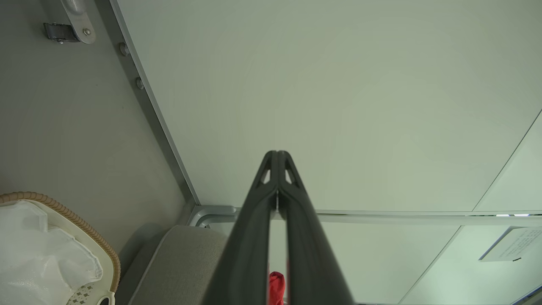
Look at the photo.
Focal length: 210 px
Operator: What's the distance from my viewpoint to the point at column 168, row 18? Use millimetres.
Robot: approximately 497 millimetres
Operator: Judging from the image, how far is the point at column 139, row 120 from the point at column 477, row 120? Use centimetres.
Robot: approximately 100.9 centimetres
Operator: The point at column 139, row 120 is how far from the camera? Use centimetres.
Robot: approximately 66.5 centimetres
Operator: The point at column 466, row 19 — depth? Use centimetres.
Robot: approximately 42.4 centimetres
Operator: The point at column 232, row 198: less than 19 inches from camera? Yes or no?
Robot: no
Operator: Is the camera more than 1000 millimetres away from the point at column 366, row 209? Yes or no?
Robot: no
